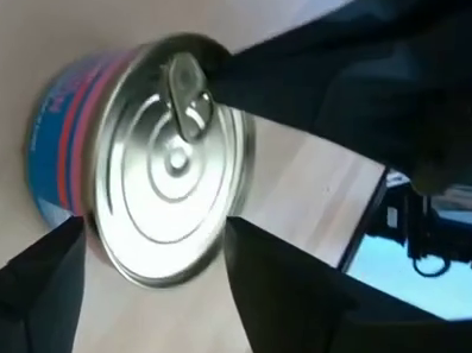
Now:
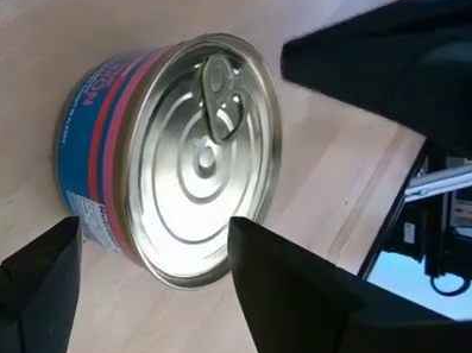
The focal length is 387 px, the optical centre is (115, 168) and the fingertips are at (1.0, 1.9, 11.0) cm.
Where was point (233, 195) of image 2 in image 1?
[207, 192]
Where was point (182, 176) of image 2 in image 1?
[153, 178]
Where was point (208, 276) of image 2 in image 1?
[182, 276]
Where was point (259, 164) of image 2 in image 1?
[234, 160]
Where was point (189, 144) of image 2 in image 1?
[159, 146]
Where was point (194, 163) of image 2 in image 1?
[165, 164]
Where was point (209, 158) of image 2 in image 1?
[181, 158]
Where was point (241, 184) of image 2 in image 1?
[216, 181]
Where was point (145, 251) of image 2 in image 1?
[116, 255]
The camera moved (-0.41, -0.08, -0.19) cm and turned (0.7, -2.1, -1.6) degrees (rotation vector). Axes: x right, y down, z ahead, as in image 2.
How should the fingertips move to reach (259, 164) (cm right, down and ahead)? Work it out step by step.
Same point in image 1: (234, 160)
Lens distortion: small
Without the rotation = (234, 160) rotated by (-0.7, 2.1, 1.6) degrees = (250, 168)
Disparity in x = 250 - 259 = -9 px, too small to triangulate
Depth by eye: about 15.4 cm
Right of the camera = (x - centre x) * depth / focal length = (259 - 115) * 15.4 / 387 = 5.7 cm
Down from the camera = (y - centre y) * depth / focal length = (164 - 168) * 15.4 / 387 = -0.2 cm
From the fingertips = (right, down, depth) - fingertips = (5.7, -0.2, 15.4) - (1.0, 1.9, 11.0) = (4.7, -2.1, 4.4) cm
Is that point where the fingertips would close? no
